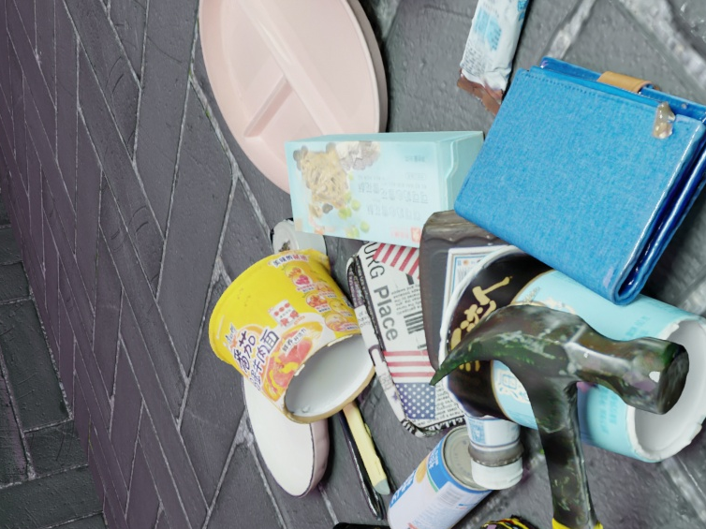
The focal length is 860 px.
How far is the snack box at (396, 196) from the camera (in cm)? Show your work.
Opposite edges: (284, 151), (481, 147)
Real span ≈ 14.8 cm
Apparent span = sqrt((481 - 284)^2 + (151 - 147)^2) = 197 px
Distance = focal length * real span / apparent span = 860 * 14.8 / 197 = 64.6 cm
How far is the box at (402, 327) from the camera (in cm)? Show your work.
Opposite edges: (372, 241), (427, 436)
Real span ≈ 16.0 cm
Apparent span = sqrt((427 - 372)^2 + (436 - 241)^2) = 203 px
Distance = focal length * real span / apparent span = 860 * 16.0 / 203 = 67.8 cm
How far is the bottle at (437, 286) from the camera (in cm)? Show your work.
Opposite edges: (460, 217), (481, 488)
Real span ≈ 18.3 cm
Apparent span = sqrt((481 - 460)^2 + (488 - 217)^2) = 272 px
Distance = focal length * real span / apparent span = 860 * 18.3 / 272 = 57.9 cm
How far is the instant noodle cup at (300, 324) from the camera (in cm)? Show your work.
Opposite edges: (250, 265), (326, 418)
Real span ≈ 15.8 cm
Apparent span = sqrt((326 - 250)^2 + (418 - 265)^2) = 171 px
Distance = focal length * real span / apparent span = 860 * 15.8 / 171 = 79.5 cm
